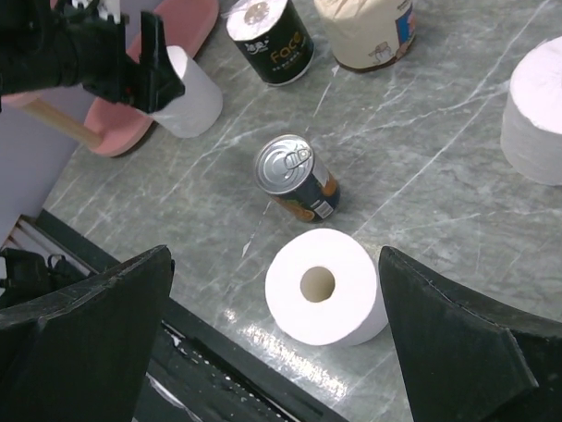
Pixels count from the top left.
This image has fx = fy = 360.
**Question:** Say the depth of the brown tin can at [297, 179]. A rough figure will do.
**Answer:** 0.39 meters.

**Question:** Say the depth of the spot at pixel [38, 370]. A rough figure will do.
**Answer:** 0.07 meters.

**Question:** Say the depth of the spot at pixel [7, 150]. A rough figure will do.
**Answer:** 0.71 meters.

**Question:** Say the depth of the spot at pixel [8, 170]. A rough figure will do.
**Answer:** 0.72 meters.

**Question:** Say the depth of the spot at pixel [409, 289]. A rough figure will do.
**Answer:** 0.11 meters.

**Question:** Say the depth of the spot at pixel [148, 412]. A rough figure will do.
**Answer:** 0.49 meters.

